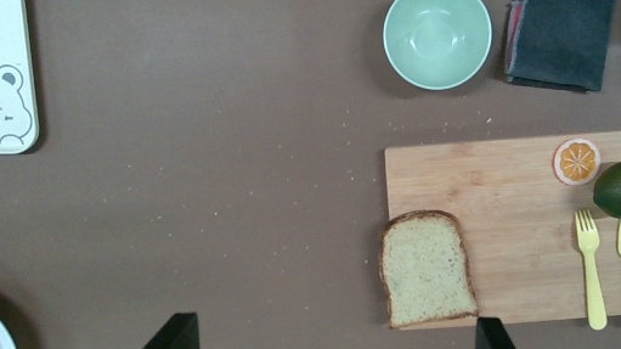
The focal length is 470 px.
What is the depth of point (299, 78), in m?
0.581
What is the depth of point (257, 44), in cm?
57.7
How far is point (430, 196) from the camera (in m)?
0.583
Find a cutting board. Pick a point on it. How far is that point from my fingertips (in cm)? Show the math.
Where the fingertips would meet: pixel (341, 327), depth ~ 16.4 cm
Cutting board: pixel (506, 196), depth ~ 58.1 cm
Ahead = object depth - fingertip depth = 58.1 - 16.4 = 41.7 cm
Right of the fingertips ~ 17.6 cm
Down from the fingertips ~ -1.0 cm
Total distance = sqrt(ahead**2 + right**2 + down**2) = sqrt(41.7**2 + 17.6**2 + (-1.0)**2) = 45.3 cm
